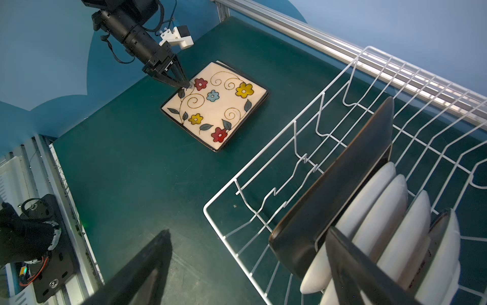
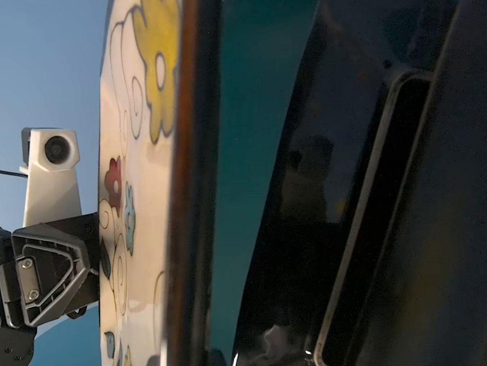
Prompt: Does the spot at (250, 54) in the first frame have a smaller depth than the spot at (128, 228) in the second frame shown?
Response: no

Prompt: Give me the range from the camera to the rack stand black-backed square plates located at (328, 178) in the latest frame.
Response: roughly 16.2 cm

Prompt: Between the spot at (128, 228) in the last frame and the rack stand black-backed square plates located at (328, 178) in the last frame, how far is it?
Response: roughly 9.9 cm

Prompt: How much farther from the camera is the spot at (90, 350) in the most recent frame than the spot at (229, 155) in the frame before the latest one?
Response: 30.5 cm

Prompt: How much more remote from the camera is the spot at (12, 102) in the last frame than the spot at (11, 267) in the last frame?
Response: roughly 34.5 cm

